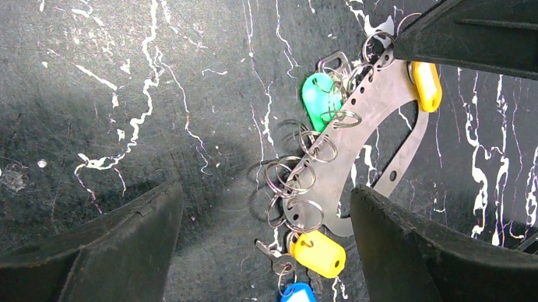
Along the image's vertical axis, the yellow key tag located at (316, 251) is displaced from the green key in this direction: down.
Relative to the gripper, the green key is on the right.
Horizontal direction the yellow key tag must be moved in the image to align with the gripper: left.
